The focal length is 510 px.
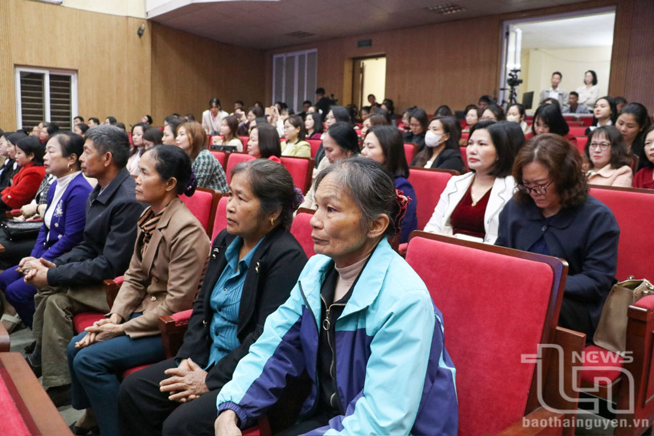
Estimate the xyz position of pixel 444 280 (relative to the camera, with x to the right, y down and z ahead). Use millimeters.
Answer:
(319, 169, 1385)

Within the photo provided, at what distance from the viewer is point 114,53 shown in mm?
11312

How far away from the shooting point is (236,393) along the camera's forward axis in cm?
133

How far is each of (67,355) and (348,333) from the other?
154 cm

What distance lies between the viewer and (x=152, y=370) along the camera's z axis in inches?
68.0

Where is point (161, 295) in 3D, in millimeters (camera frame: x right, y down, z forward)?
(-676, 318, 2082)

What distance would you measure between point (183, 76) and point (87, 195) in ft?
35.5

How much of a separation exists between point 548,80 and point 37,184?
14.1 metres

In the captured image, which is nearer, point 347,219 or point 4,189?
point 347,219

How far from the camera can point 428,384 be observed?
110 cm

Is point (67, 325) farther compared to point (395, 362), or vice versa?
point (67, 325)

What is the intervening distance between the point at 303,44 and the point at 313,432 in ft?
42.9

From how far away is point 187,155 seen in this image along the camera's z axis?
7.33ft

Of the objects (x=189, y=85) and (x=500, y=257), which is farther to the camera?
(x=189, y=85)

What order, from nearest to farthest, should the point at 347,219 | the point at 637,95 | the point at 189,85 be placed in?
the point at 347,219 < the point at 637,95 < the point at 189,85

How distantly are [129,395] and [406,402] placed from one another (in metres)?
1.07

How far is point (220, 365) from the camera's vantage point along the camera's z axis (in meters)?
1.59

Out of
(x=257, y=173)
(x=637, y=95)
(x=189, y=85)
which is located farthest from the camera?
(x=189, y=85)

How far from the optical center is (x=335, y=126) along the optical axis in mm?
3082

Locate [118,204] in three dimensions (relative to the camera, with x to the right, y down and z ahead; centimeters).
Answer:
(-98, -6, 239)

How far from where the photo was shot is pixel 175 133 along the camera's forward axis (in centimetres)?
484

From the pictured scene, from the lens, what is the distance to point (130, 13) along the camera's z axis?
37.2ft

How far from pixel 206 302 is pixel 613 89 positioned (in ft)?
28.6
